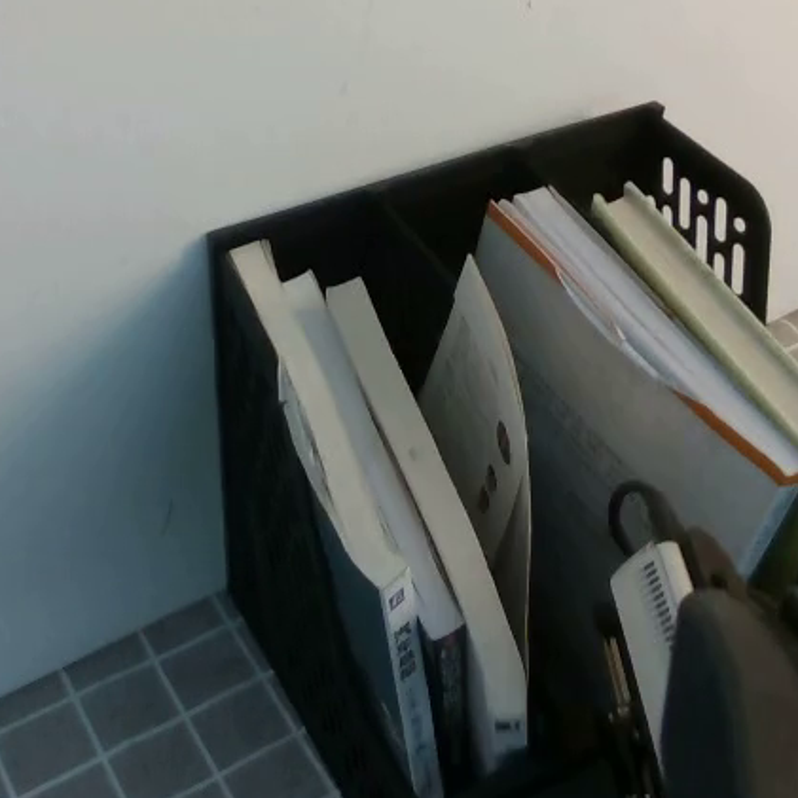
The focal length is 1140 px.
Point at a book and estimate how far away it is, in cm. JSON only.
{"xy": [495, 662], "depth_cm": 43.5}
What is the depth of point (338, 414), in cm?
46.7
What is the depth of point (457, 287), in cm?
54.3
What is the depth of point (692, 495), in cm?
50.0
